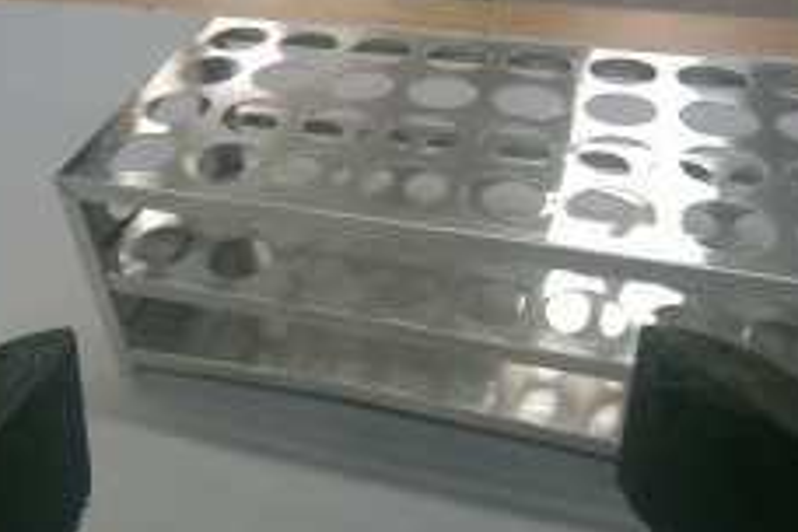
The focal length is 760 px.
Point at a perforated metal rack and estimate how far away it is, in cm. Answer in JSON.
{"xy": [397, 215], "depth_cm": 17.2}
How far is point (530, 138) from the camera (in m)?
0.190
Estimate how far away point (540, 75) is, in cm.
21.3
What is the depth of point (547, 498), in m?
0.202
